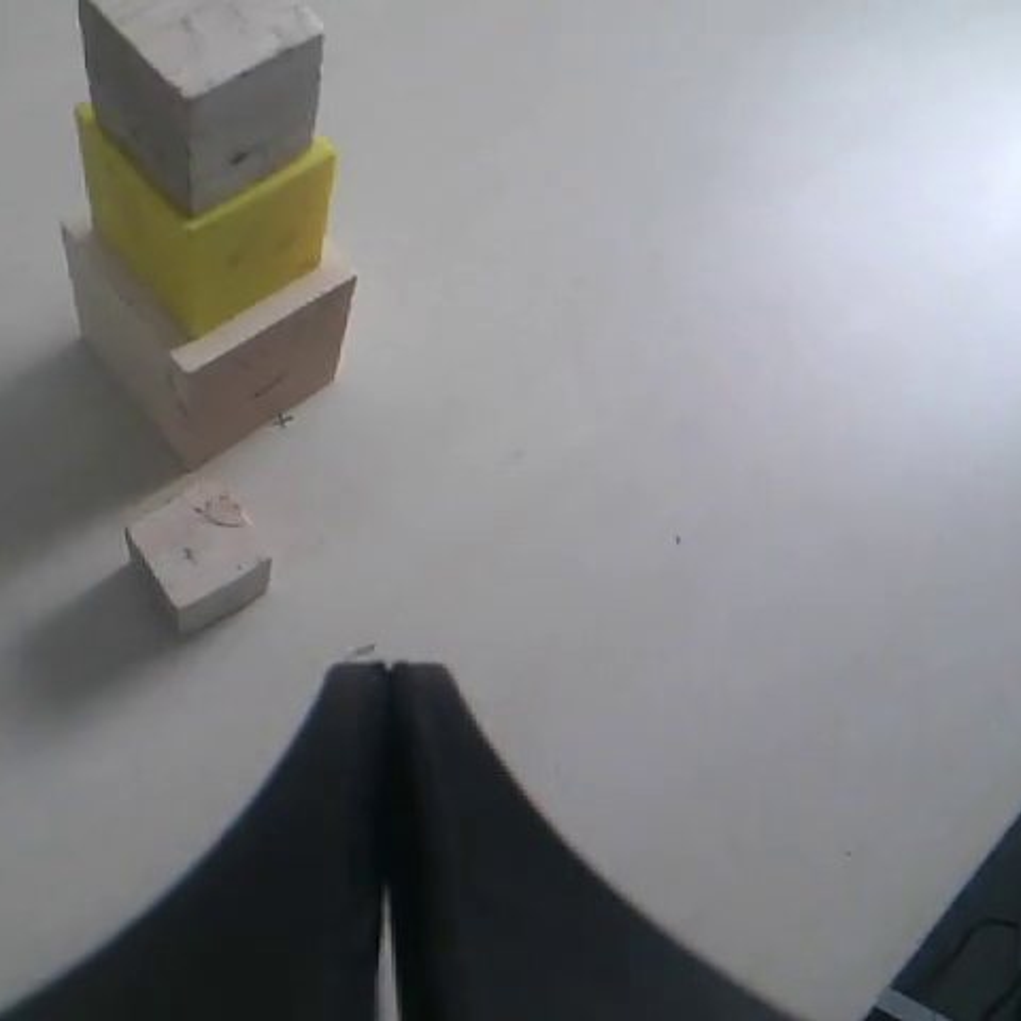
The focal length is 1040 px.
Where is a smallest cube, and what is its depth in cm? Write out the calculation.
Location: (194, 541)
Edge pixels: (166, 496), (234, 612)
Size in the image = √((234 − 166)² + (612 − 496)²) = 134 px
True size ≈ 5.2 cm
Distance = focal length × true size / size in the image = 1040 × 5.2 / 134 = 40.4 cm
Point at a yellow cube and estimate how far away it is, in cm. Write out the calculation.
Location: (213, 264)
Edge pixels: (92, 213), (321, 247)
Size in the image = √((321 − 92)² + (247 − 213)²) = 232 px
True size ≈ 8.1 cm
Distance = focal length × true size / size in the image = 1040 × 8.1 / 232 = 36.3 cm
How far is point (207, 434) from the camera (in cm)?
41.7
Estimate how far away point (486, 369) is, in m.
0.481
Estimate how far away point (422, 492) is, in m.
0.448
